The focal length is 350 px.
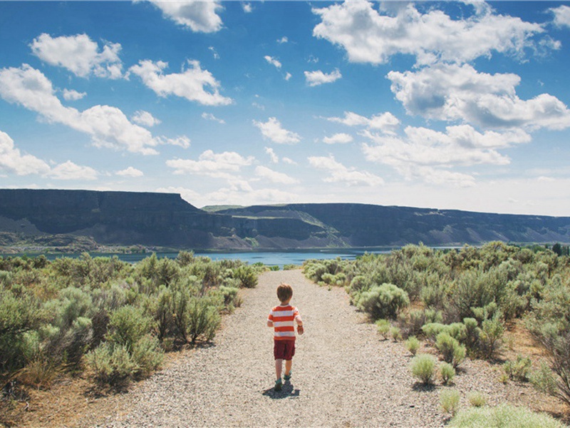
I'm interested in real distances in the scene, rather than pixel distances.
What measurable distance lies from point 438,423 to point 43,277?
15172mm

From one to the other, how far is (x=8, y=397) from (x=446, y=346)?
6385 millimetres

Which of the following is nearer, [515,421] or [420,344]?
[515,421]

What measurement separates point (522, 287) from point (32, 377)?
12515 mm

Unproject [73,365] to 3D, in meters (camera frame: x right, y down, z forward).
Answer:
(-3.33, 2.39, 5.56)

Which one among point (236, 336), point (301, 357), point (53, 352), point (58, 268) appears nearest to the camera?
point (53, 352)

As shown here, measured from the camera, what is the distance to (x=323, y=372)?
607 centimetres

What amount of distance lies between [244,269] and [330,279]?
4797 mm

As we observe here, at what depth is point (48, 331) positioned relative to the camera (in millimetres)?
5367

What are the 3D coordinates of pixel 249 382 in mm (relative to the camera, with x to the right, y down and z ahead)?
(-570, 2669, 5582)

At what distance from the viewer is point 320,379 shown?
5707 millimetres

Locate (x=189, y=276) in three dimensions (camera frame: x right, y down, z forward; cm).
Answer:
(-375, 246, 1391)

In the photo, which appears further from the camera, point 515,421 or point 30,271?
point 30,271

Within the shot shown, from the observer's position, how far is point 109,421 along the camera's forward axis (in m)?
4.23

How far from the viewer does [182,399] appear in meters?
4.93

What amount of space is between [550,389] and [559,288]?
486 centimetres

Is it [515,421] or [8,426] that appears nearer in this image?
[515,421]

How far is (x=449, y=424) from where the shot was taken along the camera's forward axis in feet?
12.5

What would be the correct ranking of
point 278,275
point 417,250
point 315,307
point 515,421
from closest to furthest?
1. point 515,421
2. point 315,307
3. point 417,250
4. point 278,275

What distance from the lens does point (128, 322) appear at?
5.99 meters

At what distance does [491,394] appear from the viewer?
15.5 ft

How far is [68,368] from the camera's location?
17.7 feet

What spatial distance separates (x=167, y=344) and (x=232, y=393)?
2748mm
